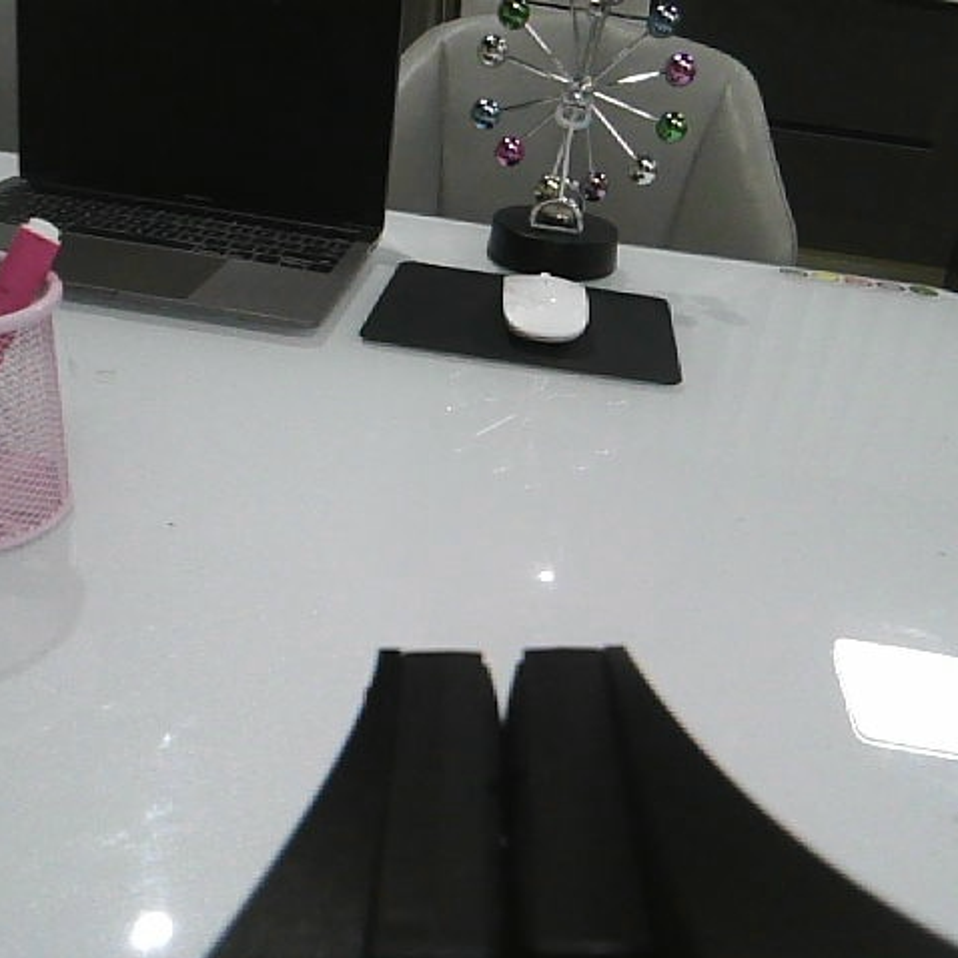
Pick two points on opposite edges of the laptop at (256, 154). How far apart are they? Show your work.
Actual span ≈ 29.9 cm
Endpoints: (18, 133), (387, 167)
Span in the image = √((387 - 18)² + (167 - 133)²) = 371 px
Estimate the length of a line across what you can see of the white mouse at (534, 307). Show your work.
Actual span ≈ 5.7 cm
Endpoints: (504, 307), (588, 307)
Span in the image = 588 - 504 = 84 px
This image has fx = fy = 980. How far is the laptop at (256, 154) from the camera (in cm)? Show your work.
Distance from the camera = focal length × actual span / span in the image = 980 × 29.9 / 371 = 79.0 cm
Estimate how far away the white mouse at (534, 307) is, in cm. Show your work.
Distance from the camera = focal length × actual span / span in the image = 980 × 5.7 / 84 = 66.5 cm
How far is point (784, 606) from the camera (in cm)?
43.0
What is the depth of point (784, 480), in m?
0.53
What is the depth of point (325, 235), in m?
0.77
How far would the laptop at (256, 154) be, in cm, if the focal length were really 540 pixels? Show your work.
Distance from the camera = focal length × actual span / span in the image = 540 × 29.9 / 371 = 43.5 cm
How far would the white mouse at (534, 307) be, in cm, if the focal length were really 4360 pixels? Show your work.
Distance from the camera = focal length × actual span / span in the image = 4360 × 5.7 / 84 = 295.9 cm
